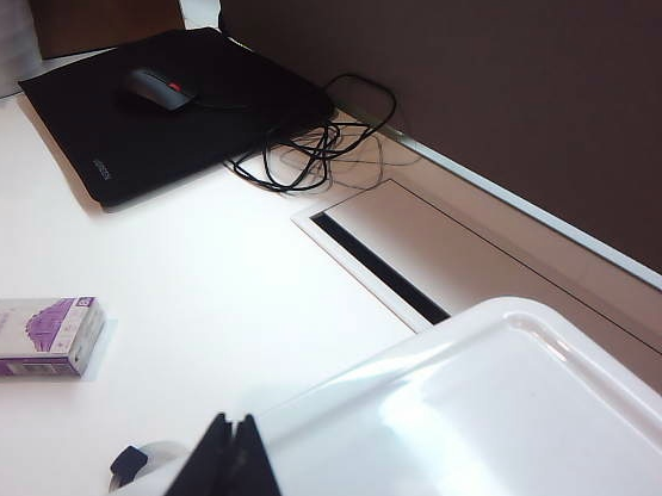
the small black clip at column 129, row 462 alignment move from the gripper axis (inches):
left by 3.2 and down by 7.4
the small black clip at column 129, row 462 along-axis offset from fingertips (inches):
4.9
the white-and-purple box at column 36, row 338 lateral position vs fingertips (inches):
left by 6.5
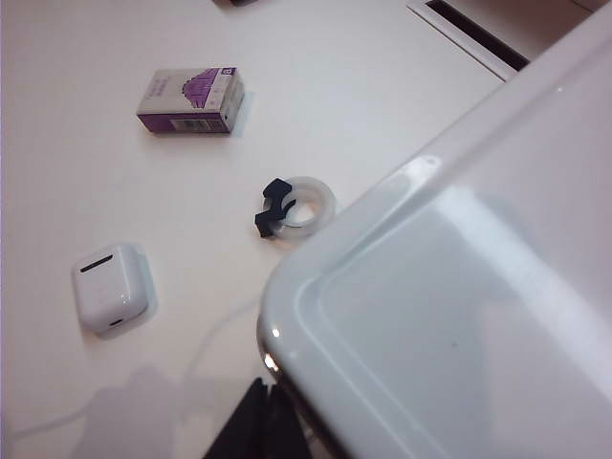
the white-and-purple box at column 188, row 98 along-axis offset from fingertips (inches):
11.4
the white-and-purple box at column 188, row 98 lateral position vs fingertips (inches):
left by 3.8
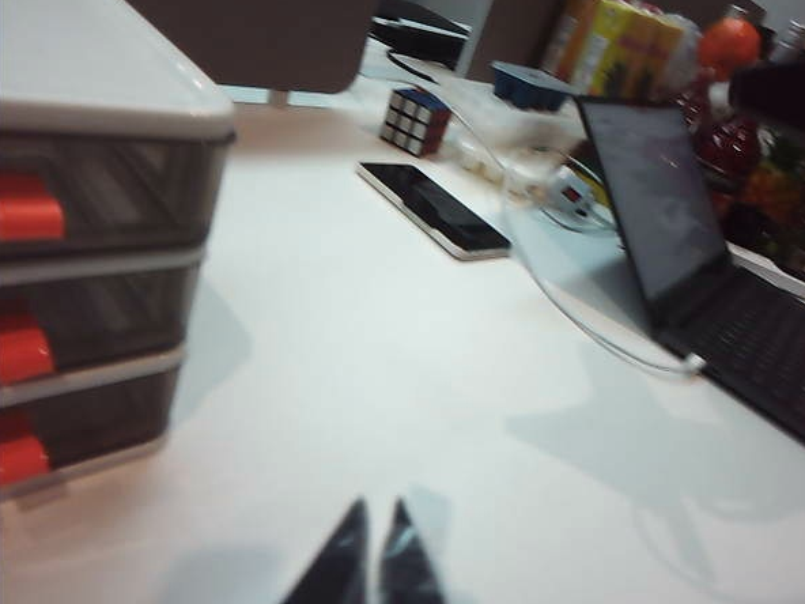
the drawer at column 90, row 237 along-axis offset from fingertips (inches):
4.5
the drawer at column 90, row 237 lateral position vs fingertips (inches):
left by 4.1
